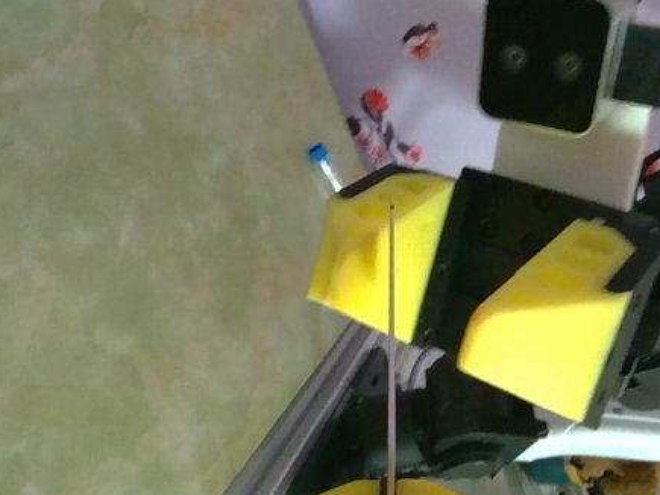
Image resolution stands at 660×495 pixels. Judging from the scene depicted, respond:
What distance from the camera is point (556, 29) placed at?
0.588ft

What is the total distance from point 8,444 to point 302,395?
8.87 inches

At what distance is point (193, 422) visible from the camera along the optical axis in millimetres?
344

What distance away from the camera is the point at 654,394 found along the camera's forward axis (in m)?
0.28

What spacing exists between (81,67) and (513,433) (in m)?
0.35

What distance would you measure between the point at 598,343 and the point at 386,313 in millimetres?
60

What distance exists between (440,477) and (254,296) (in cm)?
19.2

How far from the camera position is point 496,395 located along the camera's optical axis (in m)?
0.40

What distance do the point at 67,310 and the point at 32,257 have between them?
29 mm

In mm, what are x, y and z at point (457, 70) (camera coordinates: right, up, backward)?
(143, 197, -670)

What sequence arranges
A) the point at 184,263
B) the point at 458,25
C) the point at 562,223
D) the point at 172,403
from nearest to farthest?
1. the point at 562,223
2. the point at 172,403
3. the point at 184,263
4. the point at 458,25

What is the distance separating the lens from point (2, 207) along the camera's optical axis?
28.5 centimetres

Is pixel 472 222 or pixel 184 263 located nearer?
pixel 472 222

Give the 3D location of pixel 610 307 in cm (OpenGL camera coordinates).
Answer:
(6.5, -1.4, -13.2)

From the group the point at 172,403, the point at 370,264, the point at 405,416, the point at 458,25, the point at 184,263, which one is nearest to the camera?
the point at 370,264

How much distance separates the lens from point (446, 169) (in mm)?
713

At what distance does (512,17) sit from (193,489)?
0.932ft

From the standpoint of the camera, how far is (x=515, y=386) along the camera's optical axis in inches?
5.32

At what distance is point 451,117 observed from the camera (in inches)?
27.15

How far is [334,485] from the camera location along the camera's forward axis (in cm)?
43.3

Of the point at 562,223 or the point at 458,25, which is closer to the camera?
the point at 562,223

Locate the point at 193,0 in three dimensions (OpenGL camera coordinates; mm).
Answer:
(-102, 186, -474)

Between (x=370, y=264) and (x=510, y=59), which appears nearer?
(x=370, y=264)
